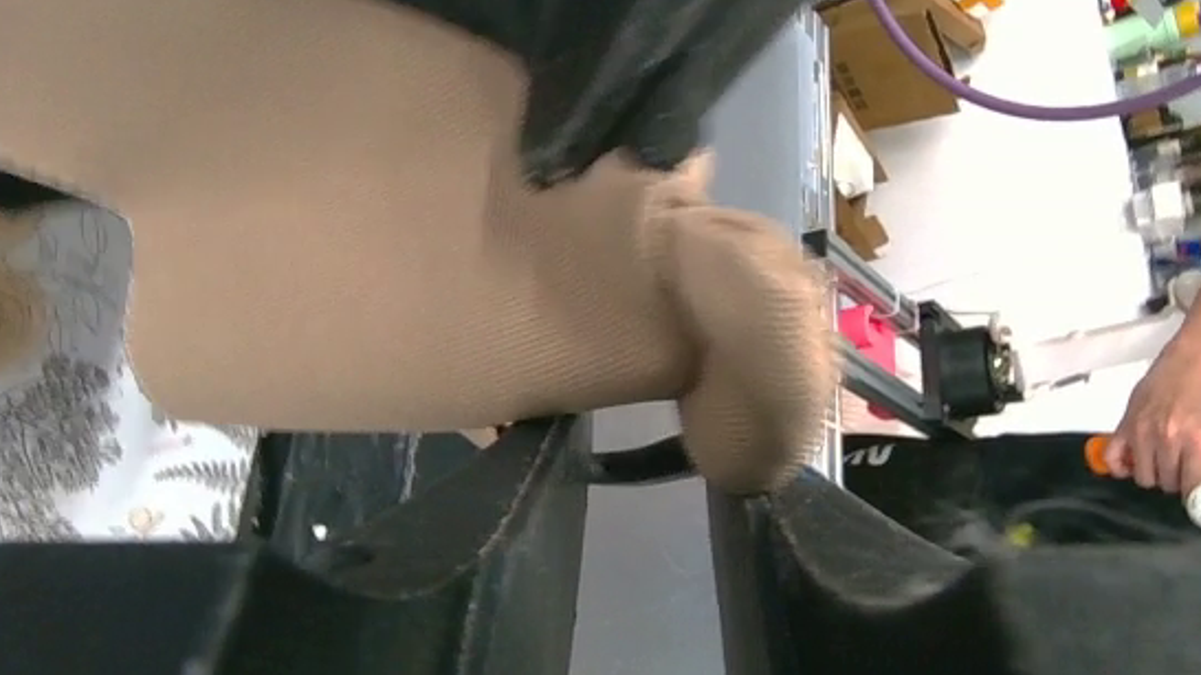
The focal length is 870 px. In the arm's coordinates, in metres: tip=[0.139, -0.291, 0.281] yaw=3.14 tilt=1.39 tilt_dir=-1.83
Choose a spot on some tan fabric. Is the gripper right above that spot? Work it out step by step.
Tan fabric: pixel (302, 135)
Spot straight below the gripper: (37, 514)
Gap right in the picture: about -0.066 m (measured in the arm's xy plane; from this camera angle, the point appears right of the landing spot)
Gap up in the picture: about 0.023 m
Picture right, in the arm's axes = (cos(yaw), sin(yaw)) = (cos(3.14), sin(3.14)) = (-1.000, 0.002)
Picture up, in the arm's axes = (-sin(yaw), cos(yaw)) = (-0.002, -1.000)
Move = gap right * picture right + gap up * picture up = -0.066 * (-1.000, 0.002) + 0.023 * (-0.002, -1.000) = (0.066, -0.023) m
Goal = tip + move = (0.139, -0.291) + (0.066, -0.023) = (0.205, -0.314) m
Length of the move = sqrt(0.066^2 + (-0.023)^2) = 0.070 m
Lined up (within 0.02 m)? 0.070 >= 0.02, so no
